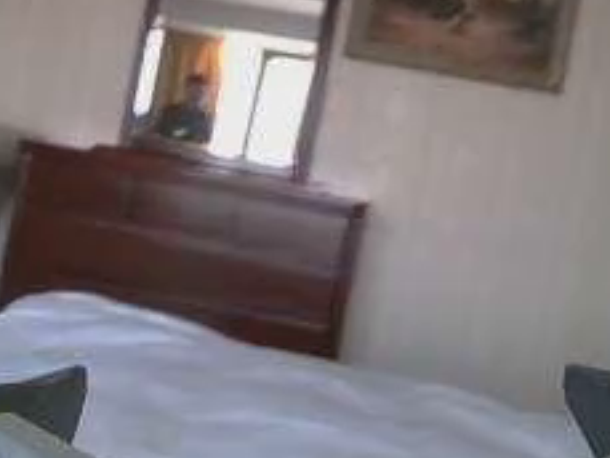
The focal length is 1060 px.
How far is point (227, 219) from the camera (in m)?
3.278
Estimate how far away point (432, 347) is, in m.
3.624
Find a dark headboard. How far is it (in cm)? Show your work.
Position in the image: (246, 254)
Opposite edges: (16, 217), (350, 272)
Size in pixels = √((350 - 16)² + (272 - 217)²) = 338 px
Actual size ≈ 106.8 cm
Distance from the camera = focal length × actual size / size in pixels = 1060 × 106.8 / 338 = 334.9 cm
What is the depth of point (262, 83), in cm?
369.0
